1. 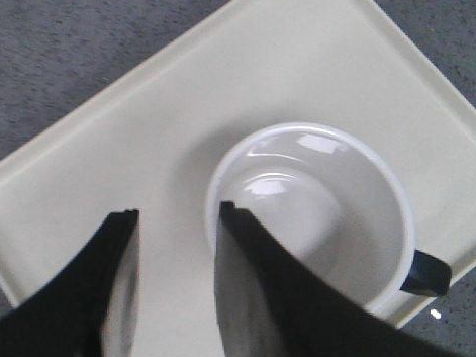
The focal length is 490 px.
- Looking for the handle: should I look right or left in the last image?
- Right.
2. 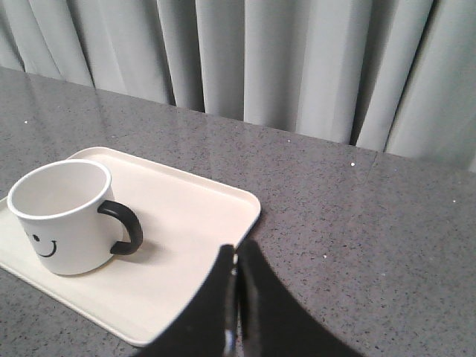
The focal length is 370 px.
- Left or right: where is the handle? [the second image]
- Left.
